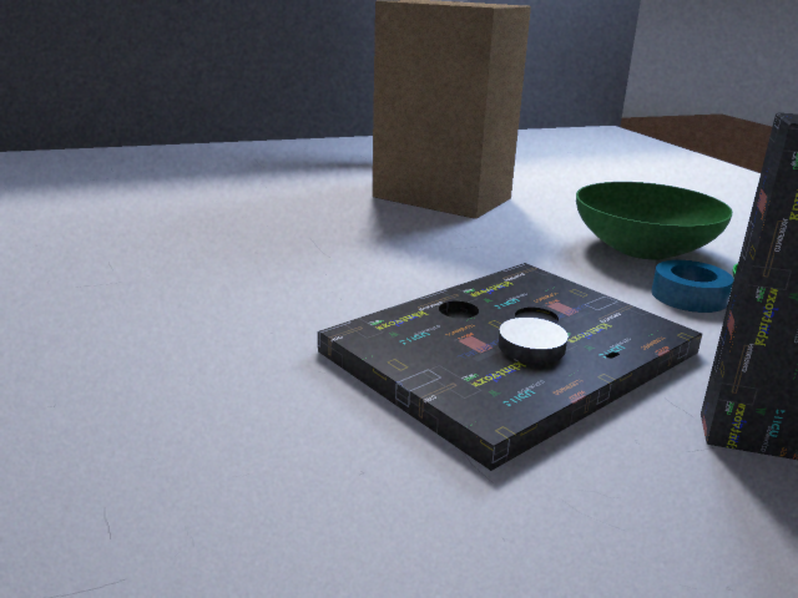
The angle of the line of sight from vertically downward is 65 degrees.
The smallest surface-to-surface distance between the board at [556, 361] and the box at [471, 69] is 14.4 cm.
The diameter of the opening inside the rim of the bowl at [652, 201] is 12.1 cm.
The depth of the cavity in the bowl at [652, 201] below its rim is 3.8 cm.
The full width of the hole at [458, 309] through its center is 2.6 cm.
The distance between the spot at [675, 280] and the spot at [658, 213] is 16.1 cm.
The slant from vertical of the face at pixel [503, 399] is 90 degrees.
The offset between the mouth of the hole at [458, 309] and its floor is 0.7 cm.
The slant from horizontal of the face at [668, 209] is 51 degrees.
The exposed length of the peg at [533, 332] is 0.9 cm.
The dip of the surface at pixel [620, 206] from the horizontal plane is 50 degrees.
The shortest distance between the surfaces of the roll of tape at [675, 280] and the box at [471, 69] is 19.1 cm.
